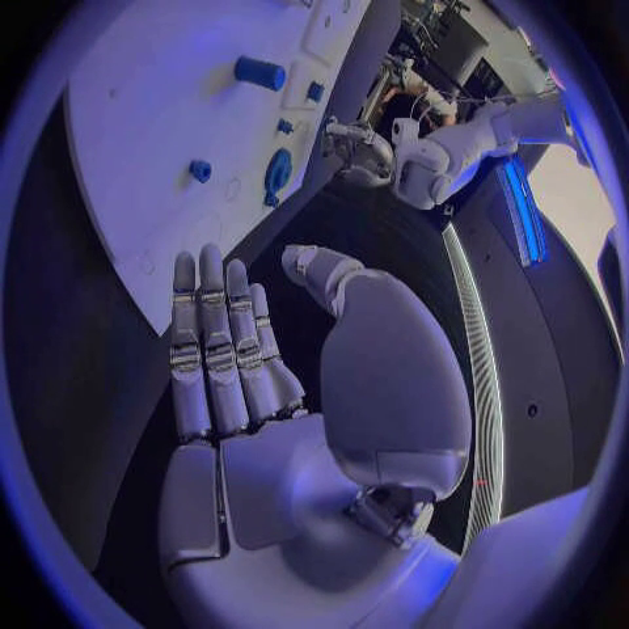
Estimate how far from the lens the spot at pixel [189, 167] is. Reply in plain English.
The estimated depth of the spot at pixel [189, 167] from the camera is 101 millimeters.
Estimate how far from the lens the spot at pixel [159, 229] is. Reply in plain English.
The estimated depth of the spot at pixel [159, 229] from the camera is 104 millimeters.
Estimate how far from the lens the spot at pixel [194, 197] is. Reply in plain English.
The estimated depth of the spot at pixel [194, 197] from the camera is 125 millimeters.
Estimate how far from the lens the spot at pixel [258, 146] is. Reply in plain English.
The estimated depth of the spot at pixel [258, 146] from the camera is 172 millimeters.
